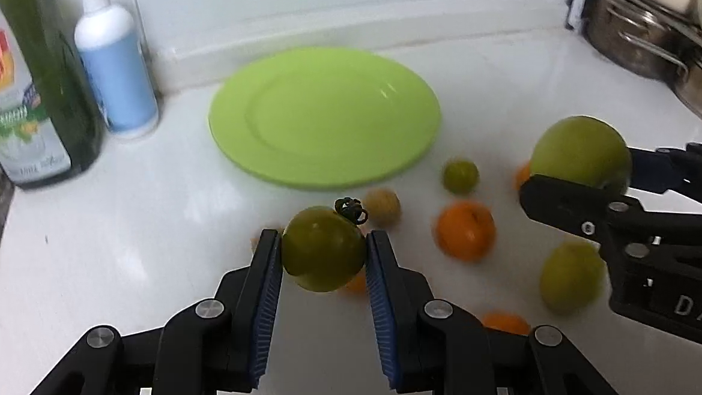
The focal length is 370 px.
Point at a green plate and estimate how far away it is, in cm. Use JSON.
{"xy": [305, 116], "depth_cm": 35.7}
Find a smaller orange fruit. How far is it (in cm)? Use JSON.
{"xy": [465, 230], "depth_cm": 22.1}
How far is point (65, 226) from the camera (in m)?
0.26
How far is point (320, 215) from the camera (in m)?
0.12
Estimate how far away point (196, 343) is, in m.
0.06
